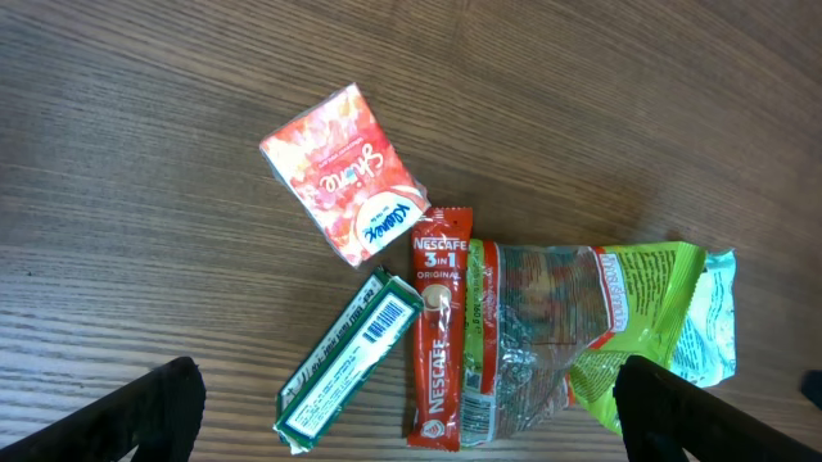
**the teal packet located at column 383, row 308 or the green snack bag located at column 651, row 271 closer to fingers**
The teal packet

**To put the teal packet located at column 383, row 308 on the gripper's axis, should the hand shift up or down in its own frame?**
Down

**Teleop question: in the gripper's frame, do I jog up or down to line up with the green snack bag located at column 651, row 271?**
Down

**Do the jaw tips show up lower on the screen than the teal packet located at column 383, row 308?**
Yes

